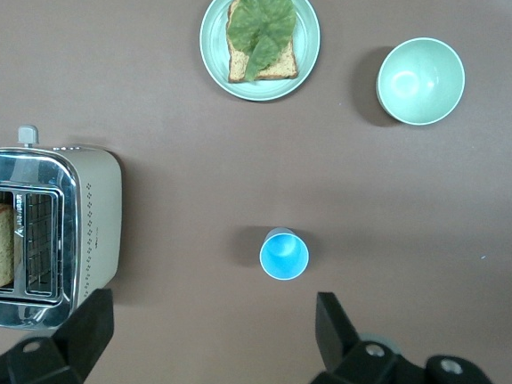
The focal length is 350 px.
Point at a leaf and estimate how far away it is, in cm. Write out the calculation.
Position in the image: (263, 20)
Edges: (231, 15), (283, 48)
Size in the image = sqrt((283 - 231)^2 + (48 - 15)^2) = 62 px
Physical size ≈ 10.2 cm
Distance = focal length * physical size / size in the image = 350 * 10.2 / 62 = 57.6 cm
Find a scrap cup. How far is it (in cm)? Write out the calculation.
Position in the image: (284, 254)
Edges: (265, 272), (299, 238)
Size in the image = sqrt((299 - 265)^2 + (272 - 238)^2) = 48 px
Physical size ≈ 8.4 cm
Distance = focal length * physical size / size in the image = 350 * 8.4 / 48 = 61.2 cm
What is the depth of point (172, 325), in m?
0.66
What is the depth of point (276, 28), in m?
0.56
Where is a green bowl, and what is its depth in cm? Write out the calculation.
Position in the image: (421, 80)
Edges: (377, 81), (464, 81)
Size in the image = 464 - 377 = 87 px
Physical size ≈ 13.1 cm
Distance = focal length * physical size / size in the image = 350 * 13.1 / 87 = 52.7 cm
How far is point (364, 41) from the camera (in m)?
0.59
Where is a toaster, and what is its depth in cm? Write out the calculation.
Position in the image: (62, 190)
Edges: (44, 148), (44, 328)
Size in the image = 328 - 148 = 180 px
Physical size ≈ 25.0 cm
Distance = focal length * physical size / size in the image = 350 * 25.0 / 180 = 48.6 cm
